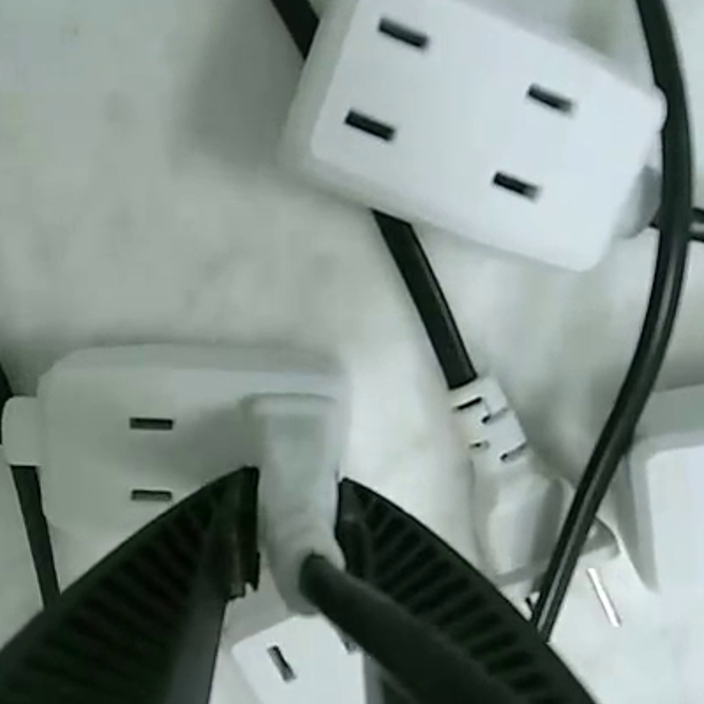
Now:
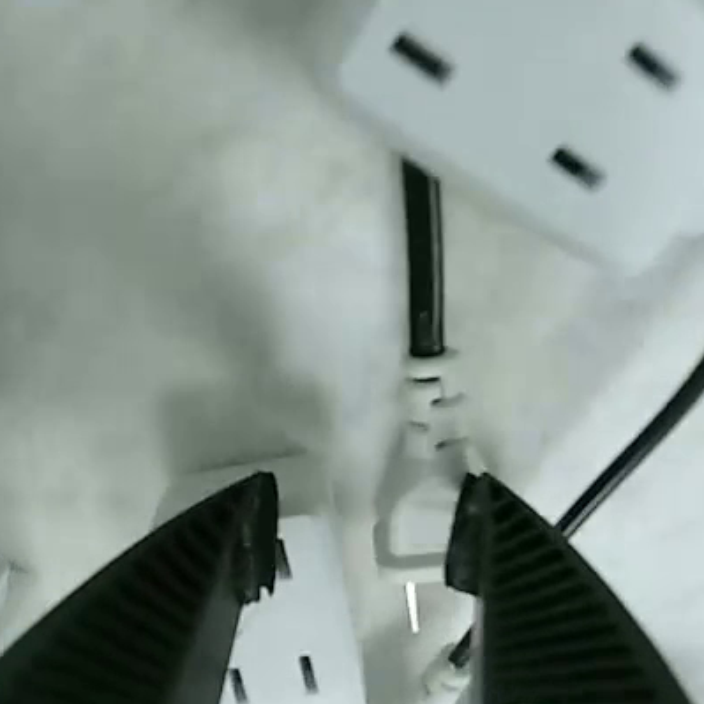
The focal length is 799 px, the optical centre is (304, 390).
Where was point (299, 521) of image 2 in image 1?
hidden
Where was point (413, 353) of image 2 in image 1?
[451, 385]
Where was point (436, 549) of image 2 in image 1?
[517, 560]
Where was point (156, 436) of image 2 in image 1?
hidden
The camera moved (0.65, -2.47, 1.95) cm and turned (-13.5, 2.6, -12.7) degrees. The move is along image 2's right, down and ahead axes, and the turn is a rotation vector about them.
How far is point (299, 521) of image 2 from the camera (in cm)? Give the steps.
In image 1: hidden, so can't triangulate
Depth ≈ 12.9 cm
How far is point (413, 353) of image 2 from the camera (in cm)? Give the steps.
In image 1: (451, 385)
Lens distortion: small
Without the rotation = (451, 385) rotated by (13.5, -2.6, 12.7) degrees = (436, 225)
Shift in y = 225 - 353 = -128 px
Pixels from centre = 225 - 390 = -165 px
Depth = (focal length * move down - pixels from centre * move ahead) / shift = (799 * (-2.47) - (-165) * 1.95) / (-128) = (-1973.53 - (-321.75)) / (-128) = -1651.78 / (-128) = 12.9 cm
